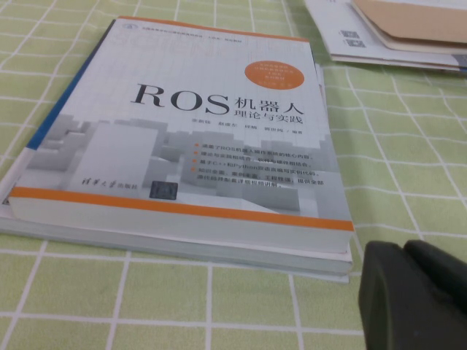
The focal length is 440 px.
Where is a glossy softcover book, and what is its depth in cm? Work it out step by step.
Location: (219, 125)
Edge pixels: (45, 120), (336, 162)
Size in the image = sqrt((336 - 45)^2 + (162 - 120)^2) = 294 px
Physical size ≈ 19.7 cm
Distance from the camera = focal length * physical size / size in the image = 440 * 19.7 / 294 = 29.5 cm
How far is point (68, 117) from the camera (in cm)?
30.4
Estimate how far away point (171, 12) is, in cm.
53.3
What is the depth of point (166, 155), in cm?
27.8
